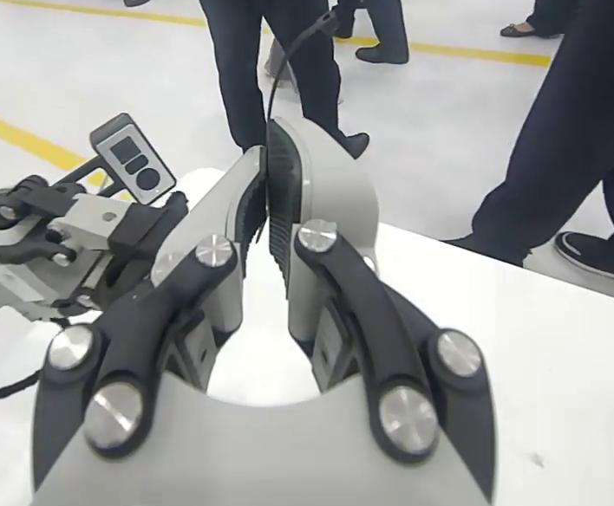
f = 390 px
Q1. how far away is the spot at (75, 174) from the camera in this shot
A1. 260 mm

Q2. What's the z-distance of the spot at (162, 16) from the camera?
A2. 2622 mm

Q3. From the camera's point of view, is the spot at (126, 493) more than 40 mm away? Answer yes or no.
A3. yes

Q4. what is distance between the spot at (366, 20) and the spot at (542, 318)
A4. 2396 mm

Q5. Is the spot at (366, 20) nearer to the point the photo was taken from than the spot at (542, 318)? Answer yes or no.
A5. no

Q6. Along the viewing direction, how far away is the spot at (18, 470)?
A6. 418 mm

